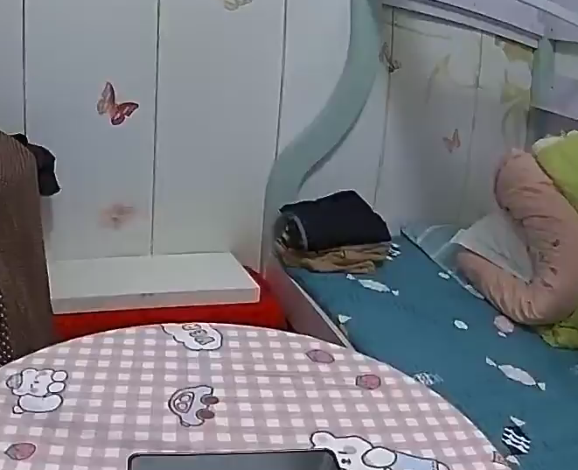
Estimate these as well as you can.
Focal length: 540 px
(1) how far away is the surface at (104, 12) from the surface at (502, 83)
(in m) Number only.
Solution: 1.5
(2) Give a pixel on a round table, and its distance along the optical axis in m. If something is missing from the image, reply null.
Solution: (92, 413), 0.5m
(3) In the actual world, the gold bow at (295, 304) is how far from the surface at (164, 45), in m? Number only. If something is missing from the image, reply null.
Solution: null
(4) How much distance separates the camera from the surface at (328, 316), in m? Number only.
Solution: 1.4
